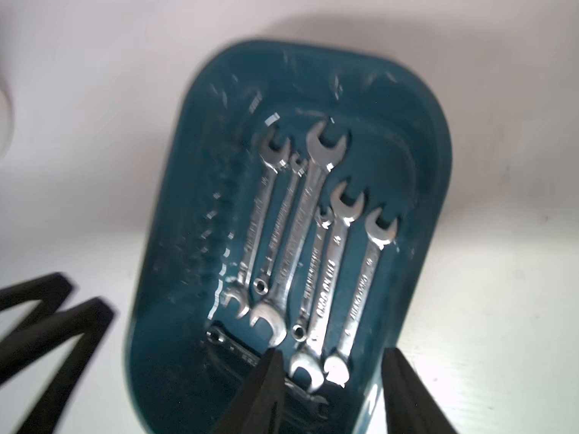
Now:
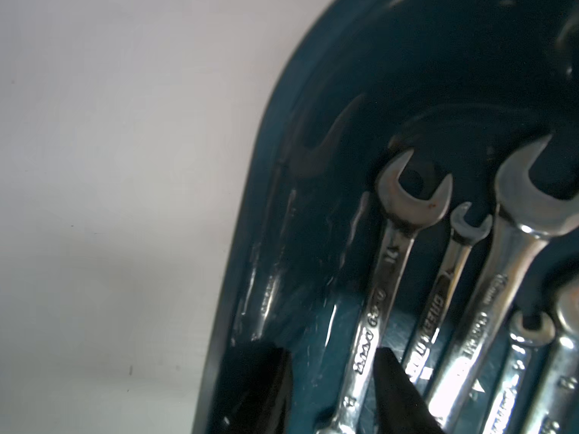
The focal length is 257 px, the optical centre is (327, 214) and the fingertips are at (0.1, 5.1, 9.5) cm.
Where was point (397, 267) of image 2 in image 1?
[267, 186]
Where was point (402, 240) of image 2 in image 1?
[270, 172]
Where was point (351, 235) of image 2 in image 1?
[245, 172]
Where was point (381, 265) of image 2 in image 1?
[260, 185]
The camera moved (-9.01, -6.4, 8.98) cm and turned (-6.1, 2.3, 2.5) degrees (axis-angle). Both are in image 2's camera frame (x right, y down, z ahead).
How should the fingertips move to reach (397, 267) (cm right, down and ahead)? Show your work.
In image 1: (267, 186)
Lens distortion: small
Corrected for the turn = (267, 186) rotated by (6.1, -2.3, -2.5) degrees = (253, 160)
Parallax in x = 253 - 397 = -144 px
Pixels from centre = 253 - 327 = -74 px
Depth = (focal length * move right - pixels from centre * move ahead) / parallax = (257 * (-9.01) - (-74) * 8.98) / (-144) = (-2315.57 - (-664.52)) / (-144) = -1651.05 / (-144) = 11.5 cm
Right of the camera ~ 3.1 cm
Down from the camera ~ 2.2 cm
From the fingertips = (right, down, depth) - fingertips = (3.1, 2.2, 11.5) - (0.1, 5.1, 9.5) = (3.0, -2.9, 2.0) cm
If I closed now, would that point be between the fingertips? no
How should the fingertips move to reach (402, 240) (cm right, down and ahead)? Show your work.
In image 1: (270, 172)
Lens distortion: small
Corrected for the turn = (270, 172) rotated by (6.1, -2.3, -2.5) degrees = (255, 146)
Parallax in x = 255 - 402 = -147 px
Pixels from centre = 255 - 327 = -72 px
Depth = (focal length * move right - pixels from centre * move ahead) / parallax = (257 * (-9.01) - (-72) * 8.98) / (-147) = (-2315.57 - (-646.56)) / (-147) = -1669.01 / (-147) = 11.4 cm
Right of the camera = (x - centre x) * depth / focal length = (402 - 327) * 11.4 / 257 = 3.3 cm
Down from the camera = (y - centre y) * depth / focal length = (240 - 214) * 11.4 / 257 = 1.2 cm
From the fingertips = (right, down, depth) - fingertips = (3.3, 1.2, 11.4) - (0.1, 5.1, 9.5) = (3.2, -3.9, 1.9) cm
If I closed now, would that point be between the fingertips? no
